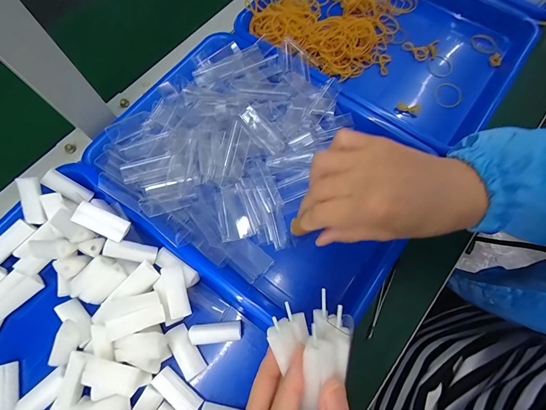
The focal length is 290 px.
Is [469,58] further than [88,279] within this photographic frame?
Yes

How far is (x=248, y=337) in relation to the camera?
0.915 feet

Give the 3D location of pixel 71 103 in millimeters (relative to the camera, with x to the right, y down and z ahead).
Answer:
(-198, -100, 287)

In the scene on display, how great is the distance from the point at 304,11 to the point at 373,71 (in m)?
0.128

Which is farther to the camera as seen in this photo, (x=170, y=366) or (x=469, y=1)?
(x=469, y=1)

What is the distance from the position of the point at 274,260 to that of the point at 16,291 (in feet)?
0.821

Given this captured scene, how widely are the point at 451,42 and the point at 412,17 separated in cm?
7.5

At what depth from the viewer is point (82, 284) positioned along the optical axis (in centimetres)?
27.6

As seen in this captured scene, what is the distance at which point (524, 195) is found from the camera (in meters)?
0.195

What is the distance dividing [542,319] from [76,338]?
37.8 centimetres

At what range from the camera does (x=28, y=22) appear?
0.750 ft

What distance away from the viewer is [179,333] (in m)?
0.270

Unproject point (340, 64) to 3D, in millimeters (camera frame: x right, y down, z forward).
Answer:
(88, -182, 379)

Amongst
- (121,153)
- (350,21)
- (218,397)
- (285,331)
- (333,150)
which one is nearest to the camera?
(285,331)

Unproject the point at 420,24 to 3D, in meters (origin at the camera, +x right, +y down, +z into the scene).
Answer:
(0.229, -0.280, 0.452)

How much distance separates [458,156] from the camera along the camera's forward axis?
0.764 ft

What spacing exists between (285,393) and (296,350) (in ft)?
0.085

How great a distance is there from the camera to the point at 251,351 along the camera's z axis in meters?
0.275

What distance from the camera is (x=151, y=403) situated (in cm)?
24.9

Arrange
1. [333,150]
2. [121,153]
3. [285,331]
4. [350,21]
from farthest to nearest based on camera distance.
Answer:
[350,21]
[121,153]
[333,150]
[285,331]

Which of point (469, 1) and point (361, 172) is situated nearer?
point (361, 172)

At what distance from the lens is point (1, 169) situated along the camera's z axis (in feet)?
3.284

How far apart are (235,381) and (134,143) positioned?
25.5cm
